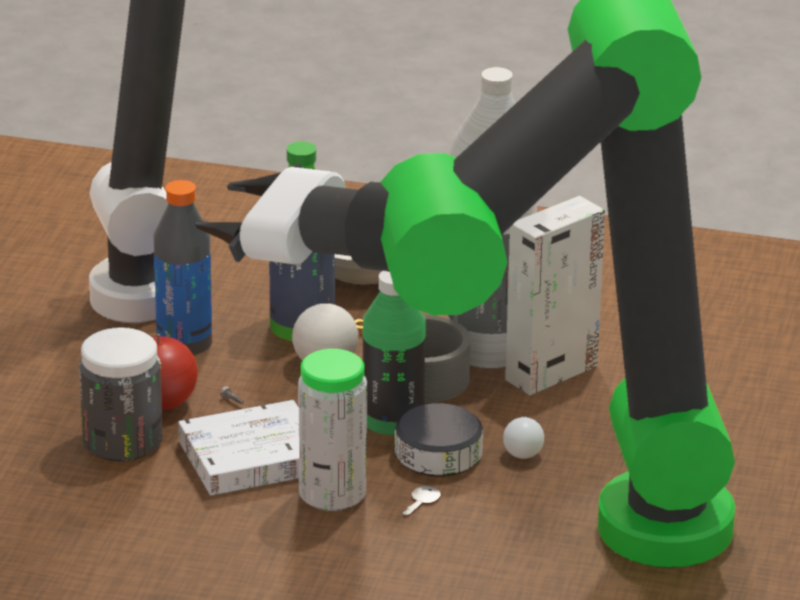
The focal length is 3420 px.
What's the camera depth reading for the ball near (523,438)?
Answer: 3.3 meters.
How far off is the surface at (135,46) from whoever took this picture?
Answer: 3.4 meters.
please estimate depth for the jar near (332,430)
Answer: 3.2 meters.
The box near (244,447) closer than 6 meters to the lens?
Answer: Yes.
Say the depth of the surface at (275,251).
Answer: 2.9 meters.
